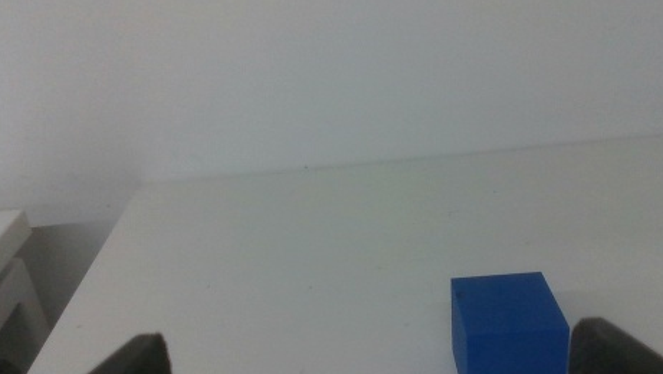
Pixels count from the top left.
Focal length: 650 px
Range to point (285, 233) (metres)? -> approx. 0.548 m
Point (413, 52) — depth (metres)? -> approx. 0.606 m
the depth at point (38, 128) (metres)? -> approx. 0.642 m
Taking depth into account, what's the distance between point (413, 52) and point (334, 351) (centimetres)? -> approx. 31.5 cm
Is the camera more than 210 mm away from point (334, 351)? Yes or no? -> yes
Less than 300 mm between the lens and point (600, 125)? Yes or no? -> no
